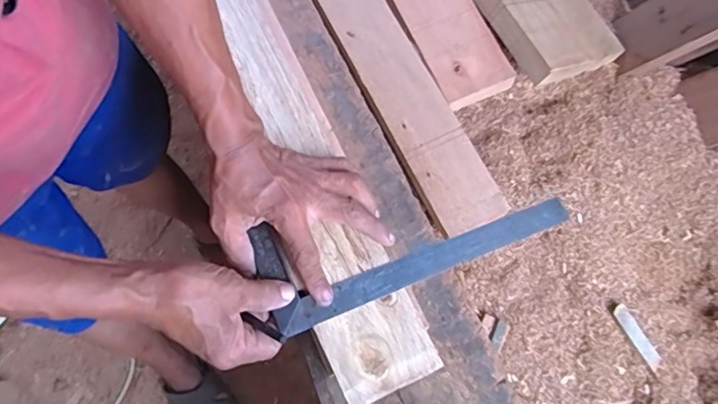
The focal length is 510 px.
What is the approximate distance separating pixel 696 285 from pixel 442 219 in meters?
0.456

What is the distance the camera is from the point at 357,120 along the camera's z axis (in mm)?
612

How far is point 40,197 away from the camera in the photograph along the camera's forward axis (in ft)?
1.873

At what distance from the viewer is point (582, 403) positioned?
2.391ft

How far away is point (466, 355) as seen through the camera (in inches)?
20.36

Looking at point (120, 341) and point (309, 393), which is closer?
point (120, 341)

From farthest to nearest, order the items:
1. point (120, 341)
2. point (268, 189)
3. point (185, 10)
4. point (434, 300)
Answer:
point (120, 341), point (434, 300), point (268, 189), point (185, 10)

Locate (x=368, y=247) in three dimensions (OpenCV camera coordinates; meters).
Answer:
(0.009, 0.043, 0.481)

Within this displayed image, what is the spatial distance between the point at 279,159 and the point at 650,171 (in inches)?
23.22

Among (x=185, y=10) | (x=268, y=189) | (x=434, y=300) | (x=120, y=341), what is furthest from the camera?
(x=120, y=341)

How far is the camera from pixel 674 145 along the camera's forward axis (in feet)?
2.479

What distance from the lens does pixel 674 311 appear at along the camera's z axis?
2.527 ft

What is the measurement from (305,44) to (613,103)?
0.479m

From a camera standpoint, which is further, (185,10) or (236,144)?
(236,144)

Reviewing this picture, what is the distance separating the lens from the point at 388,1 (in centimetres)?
77.3

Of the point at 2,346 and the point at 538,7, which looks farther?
the point at 2,346

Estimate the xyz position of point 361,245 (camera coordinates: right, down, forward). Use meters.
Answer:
(0.002, 0.041, 0.482)

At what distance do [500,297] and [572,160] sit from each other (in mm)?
231

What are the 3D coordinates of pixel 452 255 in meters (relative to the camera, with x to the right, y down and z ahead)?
(0.089, 0.051, 0.481)

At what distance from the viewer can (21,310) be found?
347 mm

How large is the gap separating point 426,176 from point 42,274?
460mm

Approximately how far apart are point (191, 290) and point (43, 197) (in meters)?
0.307

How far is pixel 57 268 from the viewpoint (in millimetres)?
363
